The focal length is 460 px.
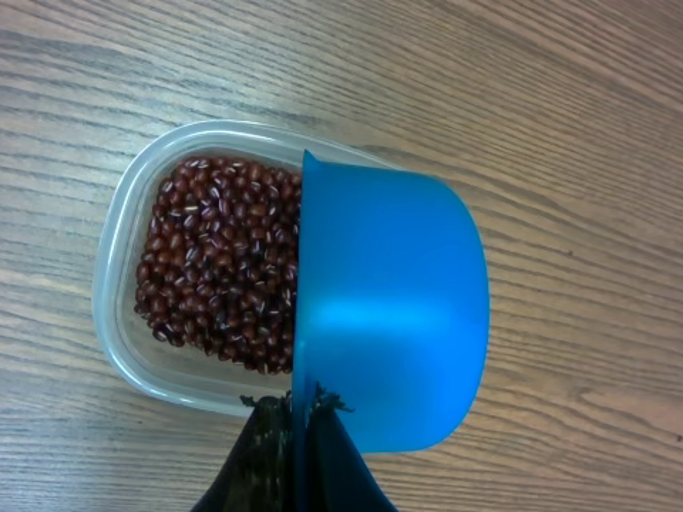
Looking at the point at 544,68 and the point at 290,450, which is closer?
the point at 290,450

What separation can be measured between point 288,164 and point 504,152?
0.16 m

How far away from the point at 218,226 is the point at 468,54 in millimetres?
185

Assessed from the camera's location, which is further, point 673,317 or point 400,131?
point 673,317

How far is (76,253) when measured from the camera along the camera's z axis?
226mm

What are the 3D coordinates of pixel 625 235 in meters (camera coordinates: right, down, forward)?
(0.198, -0.014, 0.336)

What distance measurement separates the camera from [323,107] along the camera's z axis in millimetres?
254

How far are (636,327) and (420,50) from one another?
0.842 ft

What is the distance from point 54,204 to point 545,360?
1.056 ft

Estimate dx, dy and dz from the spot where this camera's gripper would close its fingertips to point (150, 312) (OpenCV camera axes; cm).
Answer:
(-7.7, -0.9, 10.4)

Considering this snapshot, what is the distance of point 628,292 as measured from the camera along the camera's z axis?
0.34 meters

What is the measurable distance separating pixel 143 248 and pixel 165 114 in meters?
0.08

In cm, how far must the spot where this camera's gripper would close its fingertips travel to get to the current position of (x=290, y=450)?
2.1

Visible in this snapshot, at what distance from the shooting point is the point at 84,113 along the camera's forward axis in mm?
217

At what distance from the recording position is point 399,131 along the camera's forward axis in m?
0.27

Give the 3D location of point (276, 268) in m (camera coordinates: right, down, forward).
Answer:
(-0.029, 0.005, 0.207)

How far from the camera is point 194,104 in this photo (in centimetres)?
23.2

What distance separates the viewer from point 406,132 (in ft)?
0.89

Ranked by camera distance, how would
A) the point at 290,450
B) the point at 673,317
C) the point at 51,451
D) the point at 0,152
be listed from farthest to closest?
the point at 673,317 → the point at 51,451 → the point at 0,152 → the point at 290,450

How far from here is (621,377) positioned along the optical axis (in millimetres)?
357

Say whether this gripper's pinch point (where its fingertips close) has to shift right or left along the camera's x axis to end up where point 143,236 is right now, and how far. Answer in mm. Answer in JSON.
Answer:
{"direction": "left", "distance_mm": 79}

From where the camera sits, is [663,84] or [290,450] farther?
[663,84]

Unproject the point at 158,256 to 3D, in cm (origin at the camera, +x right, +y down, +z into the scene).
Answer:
(-7.9, 0.0, 19.3)

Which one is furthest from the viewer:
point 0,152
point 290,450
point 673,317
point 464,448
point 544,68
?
point 673,317

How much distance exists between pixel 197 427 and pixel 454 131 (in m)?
0.23

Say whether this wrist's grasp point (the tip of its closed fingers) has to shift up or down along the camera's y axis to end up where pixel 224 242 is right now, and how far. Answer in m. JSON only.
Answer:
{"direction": "up", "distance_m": 0.040}

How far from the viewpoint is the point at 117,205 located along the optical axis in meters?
0.16
